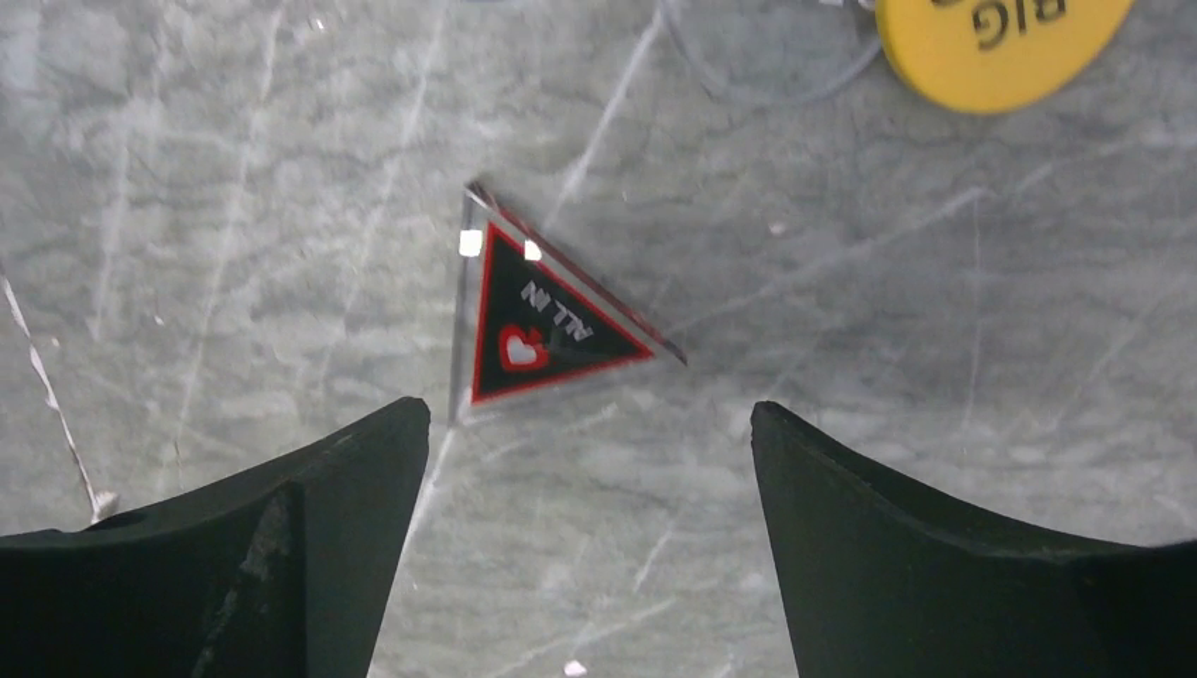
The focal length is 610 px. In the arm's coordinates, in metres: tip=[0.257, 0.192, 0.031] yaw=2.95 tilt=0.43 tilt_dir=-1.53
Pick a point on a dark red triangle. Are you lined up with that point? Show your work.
Dark red triangle: at (551, 339)
Going straight down, the gripper lands at: (597, 369)
Error right in the picture: about -0.013 m
Error up in the picture: about 0.009 m
Picture right, in the arm's axes = (cos(yaw), sin(yaw)) = (cos(2.95), sin(2.95)) = (-0.982, 0.190)
Picture up, in the arm's axes = (-sin(yaw), cos(yaw)) = (-0.190, -0.982)
Move = error right * picture right + error up * picture up = -0.013 * (-0.982, 0.190) + 0.009 * (-0.190, -0.982) = (0.011, -0.011) m
New position = tip + move = (0.257, 0.192) + (0.011, -0.011) = (0.268, 0.181) m
Distance to move = sqrt(0.011^2 + (-0.011)^2) = 0.016 m
Lined up (within 0.02 m)? 0.016 < 0.02, so yes
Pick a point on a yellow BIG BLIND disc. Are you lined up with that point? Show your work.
Yellow BIG BLIND disc: at (983, 52)
Going straight down, the gripper lands at: (597, 369)
Error right in the picture: about 0.078 m
Error up in the picture: about 0.080 m
Picture right, in the arm's axes = (cos(yaw), sin(yaw)) = (cos(2.95), sin(2.95)) = (-0.982, 0.190)
Picture up, in the arm's axes = (-sin(yaw), cos(yaw)) = (-0.190, -0.982)
Move = error right * picture right + error up * picture up = 0.078 * (-0.982, 0.190) + 0.080 * (-0.190, -0.982) = (-0.092, -0.064) m
New position = tip + move = (0.257, 0.192) + (-0.092, -0.064) = (0.165, 0.128) m
Distance to move = sqrt((-0.092)^2 + (-0.064)^2) = 0.112 m
Lined up (within 0.02 m)? 0.112 >= 0.02, so no
